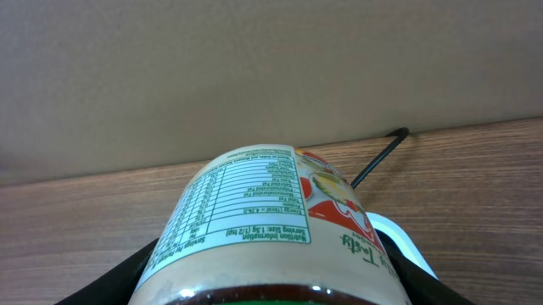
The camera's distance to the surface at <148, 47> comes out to 195 mm.
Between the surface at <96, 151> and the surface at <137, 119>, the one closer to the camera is the surface at <137, 119>.
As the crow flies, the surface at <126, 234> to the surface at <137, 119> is 124 mm.
